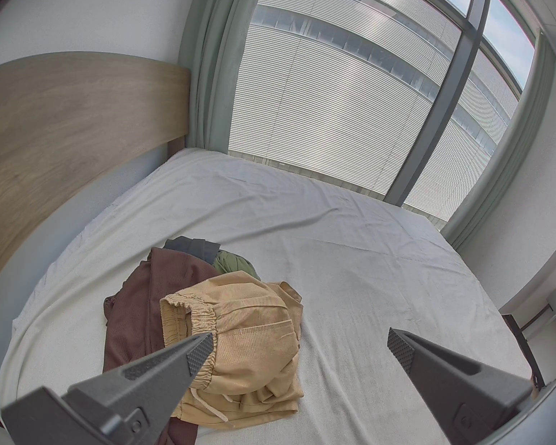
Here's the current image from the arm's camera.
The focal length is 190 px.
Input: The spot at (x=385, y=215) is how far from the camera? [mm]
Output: 1072
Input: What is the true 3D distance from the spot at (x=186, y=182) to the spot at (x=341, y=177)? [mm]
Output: 1091
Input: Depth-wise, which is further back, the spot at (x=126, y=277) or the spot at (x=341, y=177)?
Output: spot at (x=341, y=177)
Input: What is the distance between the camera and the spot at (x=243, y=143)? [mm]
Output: 1236
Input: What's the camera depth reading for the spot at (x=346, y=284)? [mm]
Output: 515
